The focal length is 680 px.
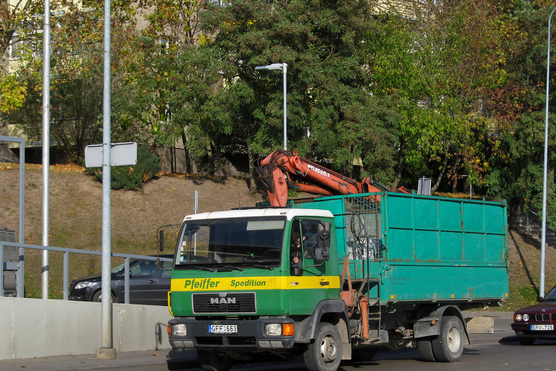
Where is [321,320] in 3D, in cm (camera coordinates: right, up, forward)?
(67, -208, 1049)

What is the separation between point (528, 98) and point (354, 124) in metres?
11.1

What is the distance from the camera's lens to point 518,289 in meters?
30.3

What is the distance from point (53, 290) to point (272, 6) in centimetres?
1831

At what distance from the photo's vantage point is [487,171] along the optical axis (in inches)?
1456

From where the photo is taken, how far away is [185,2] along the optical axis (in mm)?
30795

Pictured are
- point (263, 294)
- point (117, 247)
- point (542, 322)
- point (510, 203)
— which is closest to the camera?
point (263, 294)

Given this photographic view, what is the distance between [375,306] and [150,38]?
22040 millimetres

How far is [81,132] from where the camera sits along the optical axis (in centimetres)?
3298

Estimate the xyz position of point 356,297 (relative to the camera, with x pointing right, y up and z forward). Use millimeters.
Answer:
(1269, -1804, 10970)

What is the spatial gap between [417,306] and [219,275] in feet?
13.6

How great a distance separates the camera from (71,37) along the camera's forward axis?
1067 inches

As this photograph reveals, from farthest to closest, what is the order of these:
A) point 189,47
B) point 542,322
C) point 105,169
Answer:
point 189,47 > point 542,322 > point 105,169

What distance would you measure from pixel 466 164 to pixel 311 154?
27.2 feet

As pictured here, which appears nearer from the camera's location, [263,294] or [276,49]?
[263,294]

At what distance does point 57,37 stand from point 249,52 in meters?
7.63

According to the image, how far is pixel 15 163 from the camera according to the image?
103 ft

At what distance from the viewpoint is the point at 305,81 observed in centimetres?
2829

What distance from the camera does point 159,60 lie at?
3119 centimetres

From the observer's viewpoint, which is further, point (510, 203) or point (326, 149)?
point (510, 203)

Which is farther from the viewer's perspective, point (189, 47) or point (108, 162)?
point (189, 47)

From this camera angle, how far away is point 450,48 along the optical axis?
31465 millimetres

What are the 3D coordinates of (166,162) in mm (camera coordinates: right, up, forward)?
(-5896, 1206, 35960)
